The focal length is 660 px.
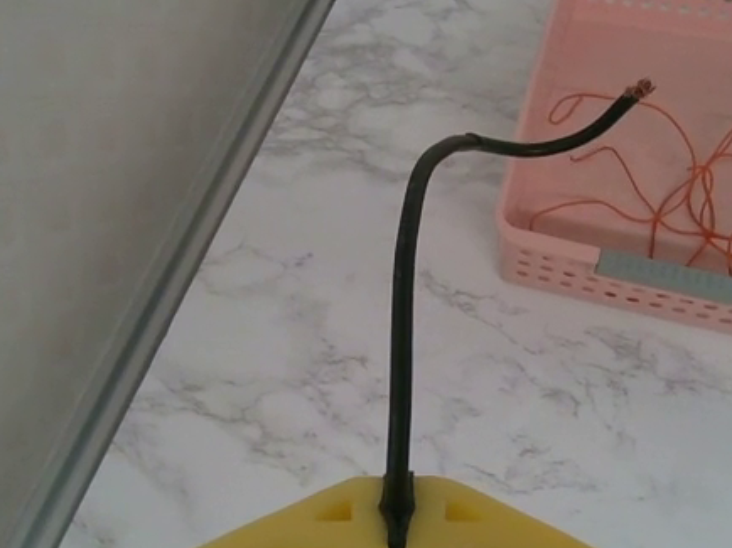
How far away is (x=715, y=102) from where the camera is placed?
509mm

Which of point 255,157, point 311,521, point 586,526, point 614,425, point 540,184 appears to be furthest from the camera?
point 255,157

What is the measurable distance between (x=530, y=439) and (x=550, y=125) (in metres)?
0.249

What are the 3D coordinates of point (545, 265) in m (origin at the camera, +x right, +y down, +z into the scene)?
(0.115, -0.005, 0.417)

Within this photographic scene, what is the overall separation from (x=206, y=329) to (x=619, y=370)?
0.287 meters

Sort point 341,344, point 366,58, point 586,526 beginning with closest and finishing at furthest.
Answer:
point 586,526 < point 341,344 < point 366,58

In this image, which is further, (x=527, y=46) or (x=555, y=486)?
(x=527, y=46)

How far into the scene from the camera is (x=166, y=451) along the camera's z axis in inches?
17.10

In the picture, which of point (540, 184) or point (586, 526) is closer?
point (586, 526)

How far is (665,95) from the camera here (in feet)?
1.703

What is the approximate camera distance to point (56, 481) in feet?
1.451

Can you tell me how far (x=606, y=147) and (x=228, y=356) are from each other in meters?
0.322

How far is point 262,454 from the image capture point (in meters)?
0.426

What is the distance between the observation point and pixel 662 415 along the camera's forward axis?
1.342ft

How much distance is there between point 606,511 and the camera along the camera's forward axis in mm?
386

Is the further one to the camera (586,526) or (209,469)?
(209,469)

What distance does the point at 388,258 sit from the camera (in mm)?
484

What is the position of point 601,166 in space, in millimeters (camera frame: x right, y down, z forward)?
(178, -81, 496)

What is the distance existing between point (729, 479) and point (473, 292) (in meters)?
0.201

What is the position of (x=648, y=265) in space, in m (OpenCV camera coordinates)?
(0.161, -0.005, 0.368)

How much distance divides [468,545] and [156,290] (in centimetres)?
46.0

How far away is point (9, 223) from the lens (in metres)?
0.393

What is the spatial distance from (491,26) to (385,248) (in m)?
0.237
